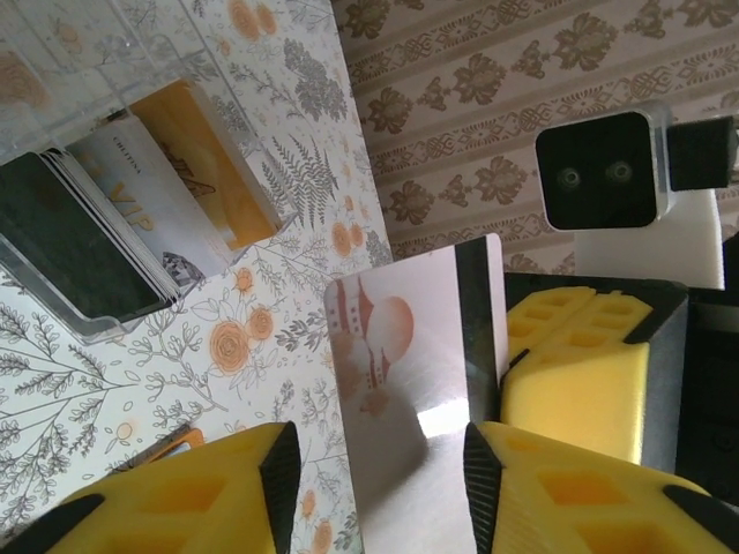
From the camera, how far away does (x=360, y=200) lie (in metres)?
0.58

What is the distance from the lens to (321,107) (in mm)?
529

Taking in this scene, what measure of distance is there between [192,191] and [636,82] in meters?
0.55

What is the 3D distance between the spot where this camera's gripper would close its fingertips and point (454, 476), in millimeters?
22

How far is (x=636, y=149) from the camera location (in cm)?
15.0

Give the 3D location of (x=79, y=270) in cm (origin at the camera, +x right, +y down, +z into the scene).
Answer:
(-14.3, -0.3, 21.7)

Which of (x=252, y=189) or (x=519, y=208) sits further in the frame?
(x=519, y=208)

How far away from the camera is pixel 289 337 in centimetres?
40.5

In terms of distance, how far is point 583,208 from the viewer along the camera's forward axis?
17.0 cm

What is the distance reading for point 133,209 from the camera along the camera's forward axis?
0.22m

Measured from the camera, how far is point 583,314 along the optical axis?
0.14 m

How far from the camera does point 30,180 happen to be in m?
0.19

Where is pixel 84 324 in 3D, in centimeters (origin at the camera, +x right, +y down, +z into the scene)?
(-15.3, 2.5, 23.7)

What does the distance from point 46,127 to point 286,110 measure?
0.25 meters

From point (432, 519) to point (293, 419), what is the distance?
1.018 feet

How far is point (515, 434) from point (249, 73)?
423mm

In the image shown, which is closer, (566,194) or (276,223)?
(566,194)

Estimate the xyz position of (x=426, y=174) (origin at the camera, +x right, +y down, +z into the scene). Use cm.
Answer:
(8.0, -15.4, 67.4)

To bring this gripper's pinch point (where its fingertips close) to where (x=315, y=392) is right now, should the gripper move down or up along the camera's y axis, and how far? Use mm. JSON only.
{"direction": "down", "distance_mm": 75}

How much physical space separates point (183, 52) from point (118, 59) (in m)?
0.06

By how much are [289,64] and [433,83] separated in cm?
24.4

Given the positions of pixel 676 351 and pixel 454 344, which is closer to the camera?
pixel 454 344

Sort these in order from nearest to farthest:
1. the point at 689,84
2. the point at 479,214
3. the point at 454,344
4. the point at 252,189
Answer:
the point at 454,344
the point at 252,189
the point at 689,84
the point at 479,214

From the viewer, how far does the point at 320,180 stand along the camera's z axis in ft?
1.64

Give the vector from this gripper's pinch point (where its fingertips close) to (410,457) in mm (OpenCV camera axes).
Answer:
(6, 4, 1)

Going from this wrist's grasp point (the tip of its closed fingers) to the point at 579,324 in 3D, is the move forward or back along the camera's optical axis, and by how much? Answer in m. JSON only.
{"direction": "forward", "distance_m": 0.037}

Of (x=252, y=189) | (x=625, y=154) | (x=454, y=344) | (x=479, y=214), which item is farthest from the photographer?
(x=479, y=214)
